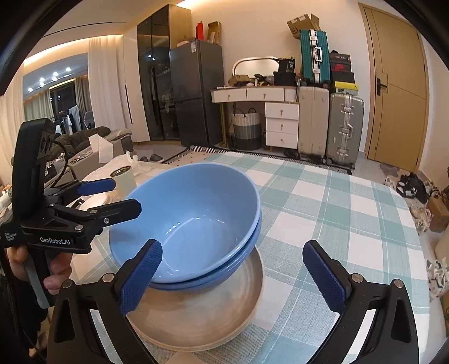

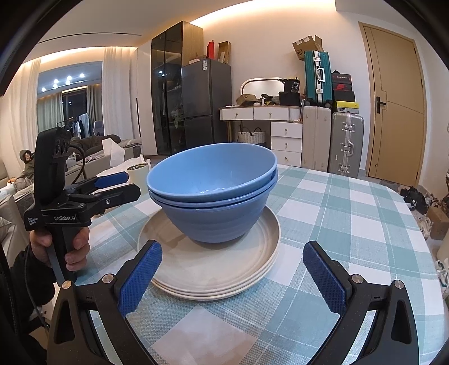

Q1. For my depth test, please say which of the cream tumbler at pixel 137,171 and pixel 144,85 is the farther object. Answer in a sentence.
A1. In this photo, of the cream tumbler at pixel 137,171 and pixel 144,85, the more distant one is pixel 144,85.

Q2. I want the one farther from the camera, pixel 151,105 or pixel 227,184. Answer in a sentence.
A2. Measured from the camera, the farther of pixel 151,105 and pixel 227,184 is pixel 151,105.

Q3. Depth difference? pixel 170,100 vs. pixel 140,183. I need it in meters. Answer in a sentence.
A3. Pixel 170,100 is farther from the camera than pixel 140,183 by 1.69 m.

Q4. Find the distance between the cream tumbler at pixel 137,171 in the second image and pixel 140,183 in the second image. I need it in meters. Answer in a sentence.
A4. Taking depth into account, the cream tumbler at pixel 137,171 in the second image and pixel 140,183 in the second image are 0.04 m apart.

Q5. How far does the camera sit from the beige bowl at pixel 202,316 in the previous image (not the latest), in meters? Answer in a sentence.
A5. Relative to the camera, the beige bowl at pixel 202,316 in the previous image (not the latest) sits at a depth of 0.16 m.

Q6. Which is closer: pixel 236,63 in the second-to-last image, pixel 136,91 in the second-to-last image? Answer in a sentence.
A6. Comparing how far pixel 236,63 in the second-to-last image and pixel 136,91 in the second-to-last image are from the camera, the nearer is pixel 236,63 in the second-to-last image.

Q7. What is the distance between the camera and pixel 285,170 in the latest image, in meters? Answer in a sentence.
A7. From where the picture was taken, pixel 285,170 in the latest image is about 0.56 m away.

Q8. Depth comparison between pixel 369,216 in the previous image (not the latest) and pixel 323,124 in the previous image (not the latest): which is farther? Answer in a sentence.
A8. When pixel 369,216 in the previous image (not the latest) and pixel 323,124 in the previous image (not the latest) are compared by camera distance, the farther is pixel 323,124 in the previous image (not the latest).

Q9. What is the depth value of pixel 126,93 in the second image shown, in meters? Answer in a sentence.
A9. From the look of it, pixel 126,93 in the second image shown is 2.37 m from the camera.

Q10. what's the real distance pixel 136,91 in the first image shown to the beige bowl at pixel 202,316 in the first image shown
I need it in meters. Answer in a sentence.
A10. The beige bowl at pixel 202,316 in the first image shown lies at a distance from pixel 136,91 in the first image shown of about 3.14 m.

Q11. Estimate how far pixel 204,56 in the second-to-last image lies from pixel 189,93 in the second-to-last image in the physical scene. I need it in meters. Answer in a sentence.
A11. The distance from pixel 189,93 in the second-to-last image to pixel 204,56 in the second-to-last image is 0.51 m.

